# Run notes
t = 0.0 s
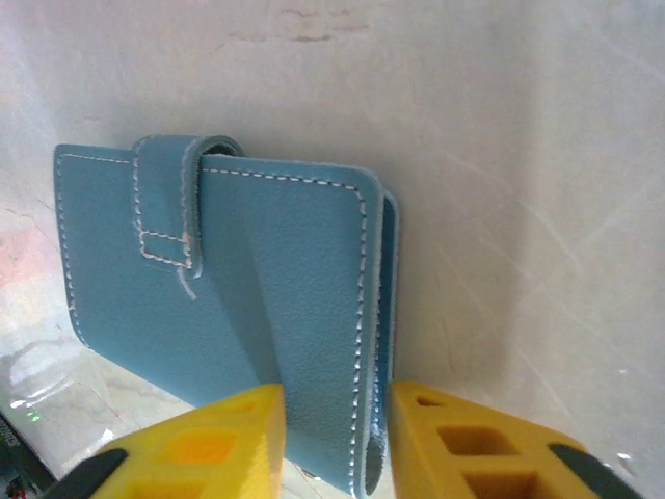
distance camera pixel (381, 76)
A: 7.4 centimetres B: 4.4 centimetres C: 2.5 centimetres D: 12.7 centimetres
A: 7.4 centimetres
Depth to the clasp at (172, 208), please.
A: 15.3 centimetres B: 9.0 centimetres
B: 9.0 centimetres
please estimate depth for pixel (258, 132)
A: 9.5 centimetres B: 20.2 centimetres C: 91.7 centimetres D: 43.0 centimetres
A: 9.5 centimetres
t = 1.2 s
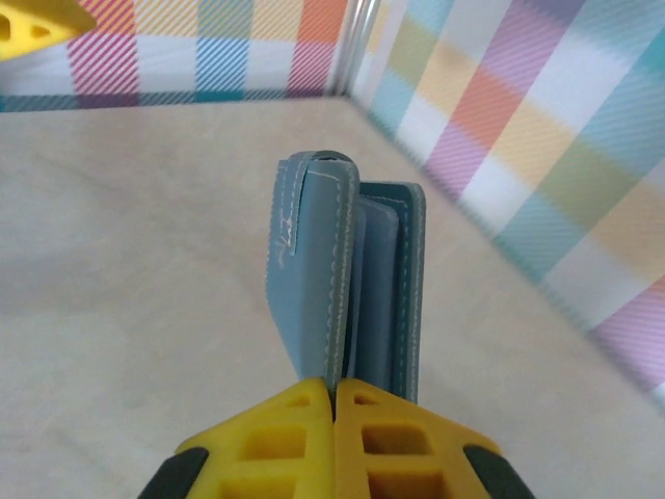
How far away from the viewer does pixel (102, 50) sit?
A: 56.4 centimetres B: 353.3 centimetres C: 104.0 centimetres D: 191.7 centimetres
A: 56.4 centimetres
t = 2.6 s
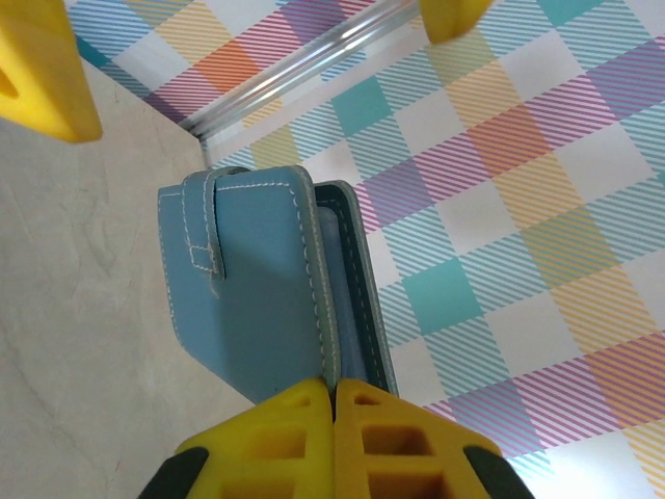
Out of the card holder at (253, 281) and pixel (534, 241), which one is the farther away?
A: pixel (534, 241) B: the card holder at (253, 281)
A: pixel (534, 241)
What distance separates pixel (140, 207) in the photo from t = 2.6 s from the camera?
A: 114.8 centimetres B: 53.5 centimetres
B: 53.5 centimetres
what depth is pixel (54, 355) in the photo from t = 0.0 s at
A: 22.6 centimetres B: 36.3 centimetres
A: 22.6 centimetres
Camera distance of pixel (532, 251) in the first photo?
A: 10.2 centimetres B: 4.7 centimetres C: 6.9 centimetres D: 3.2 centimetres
C: 6.9 centimetres
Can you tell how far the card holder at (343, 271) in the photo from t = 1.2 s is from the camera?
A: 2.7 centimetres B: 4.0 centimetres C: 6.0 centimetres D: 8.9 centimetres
D: 8.9 centimetres
